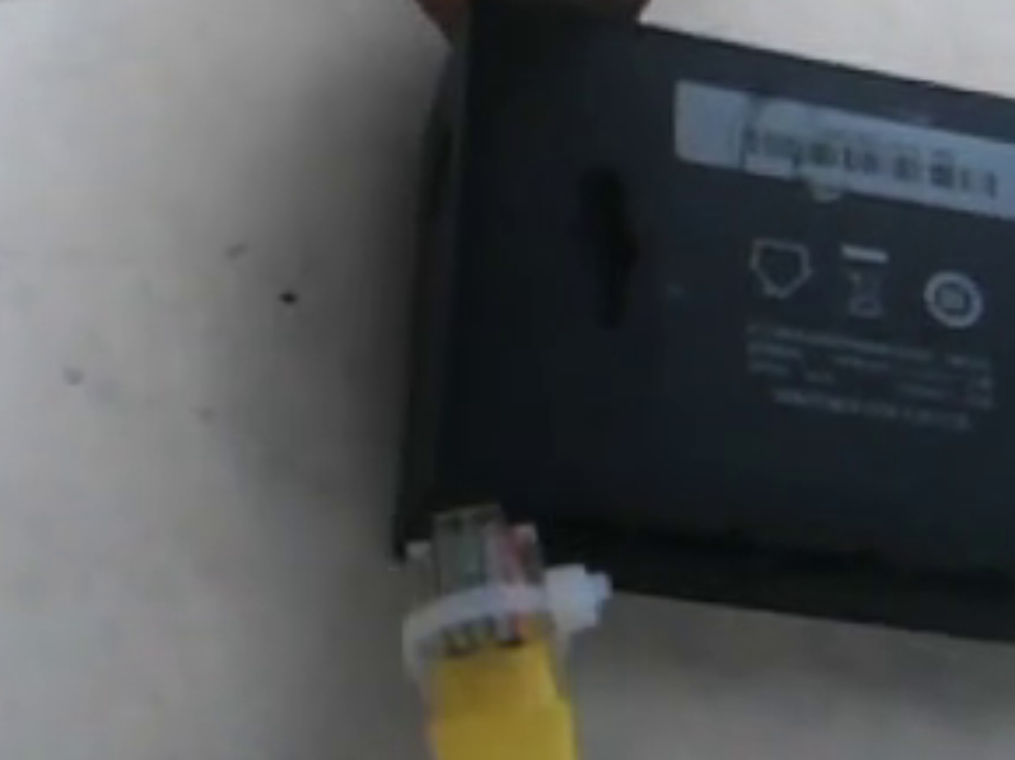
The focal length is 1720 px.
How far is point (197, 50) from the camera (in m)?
0.184
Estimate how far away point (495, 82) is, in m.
0.164
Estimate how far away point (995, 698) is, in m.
0.180
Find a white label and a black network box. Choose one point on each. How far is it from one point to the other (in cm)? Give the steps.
White label: pixel (841, 152), depth ≈ 17.1 cm
Black network box: pixel (803, 337), depth ≈ 16.2 cm
Gap across the image ≈ 2.0 cm
Depth gap = 17.1 - 16.2 = 0.9 cm
Distance = √(gap across the image² + depth gap²) = √(2.0² + 0.9²) = 2.2 cm
